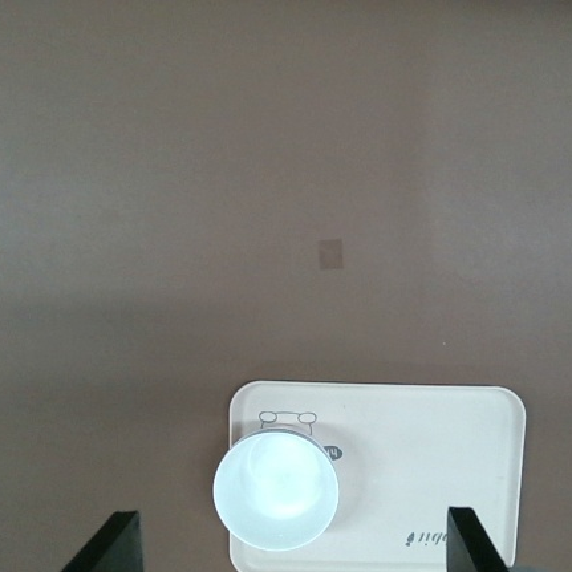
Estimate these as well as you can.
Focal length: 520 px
Range to the tray at (431, 465)?

54.2 cm

will need to grip the bowl at (275, 490), how wide is it

11.7 cm

